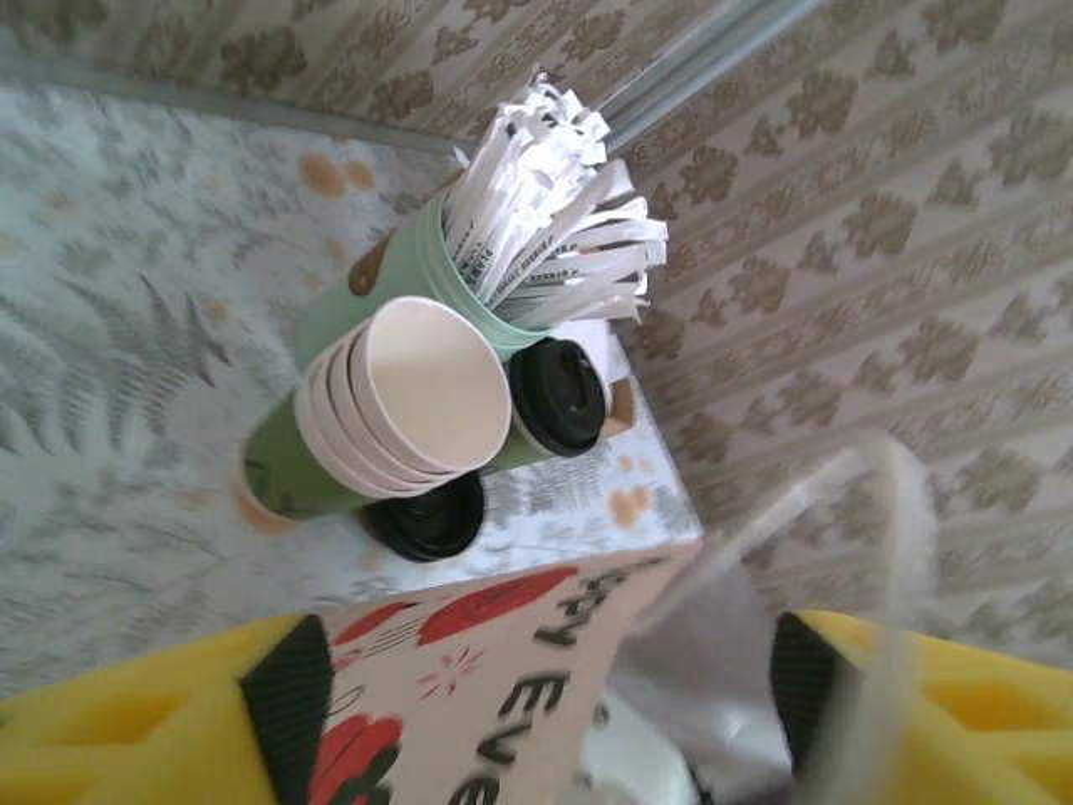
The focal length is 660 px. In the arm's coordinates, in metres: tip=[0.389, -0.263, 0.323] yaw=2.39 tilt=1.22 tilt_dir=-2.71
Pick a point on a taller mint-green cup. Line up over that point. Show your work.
Taller mint-green cup: at (411, 264)
Going straight down, the gripper lands at: (23, 780)
Offset right in the picture ≈ 0.062 m
Offset up in the picture ≈ 0.246 m
Picture right, in the arm's axes = (cos(yaw), sin(yaw)) = (cos(2.39), sin(2.39)) = (-0.731, 0.683)
Picture up, in the arm's axes = (-sin(yaw), cos(yaw)) = (-0.683, -0.731)
Move = offset right × picture right + offset up × picture up = 0.062 × (-0.731, 0.683) + 0.246 × (-0.683, -0.731) = (-0.213, -0.137) m
New position = tip + move = (0.389, -0.263) + (-0.213, -0.137) = (0.176, -0.400) m
Distance to move = √((-0.213)² + (-0.137)²) = 0.253 m
Lined up already (within 0.02 m)? 0.253 ≥ 0.02, so no
